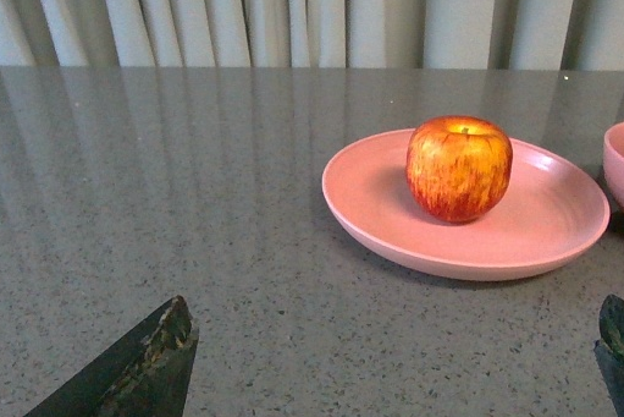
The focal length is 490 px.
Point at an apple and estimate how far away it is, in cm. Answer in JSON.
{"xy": [458, 168], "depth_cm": 30.3}
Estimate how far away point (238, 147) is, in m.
0.47
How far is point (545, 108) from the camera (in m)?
0.58
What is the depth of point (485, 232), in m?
0.33
